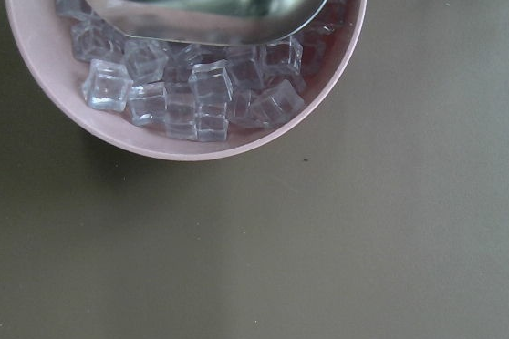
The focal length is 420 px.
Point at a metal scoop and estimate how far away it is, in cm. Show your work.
Position in the image: (202, 10)
Endpoints: (95, 11), (318, 11)
Size in pixels = 318 − 95 = 223 px
Physical size ≈ 13.3 cm
Depth = focal length × physical size / size in pixels = 420 × 13.3 / 223 = 25.0 cm
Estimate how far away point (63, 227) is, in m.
0.33
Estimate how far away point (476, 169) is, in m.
0.33
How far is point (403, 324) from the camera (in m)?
0.34
